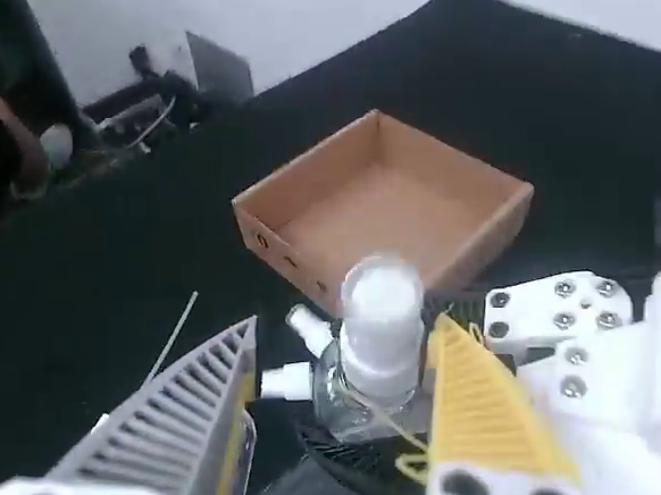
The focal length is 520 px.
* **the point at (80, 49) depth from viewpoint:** 1502 mm.
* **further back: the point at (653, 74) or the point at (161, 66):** The point at (161, 66).
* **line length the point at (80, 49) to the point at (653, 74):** 1498 mm.
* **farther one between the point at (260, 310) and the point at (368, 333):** The point at (260, 310).
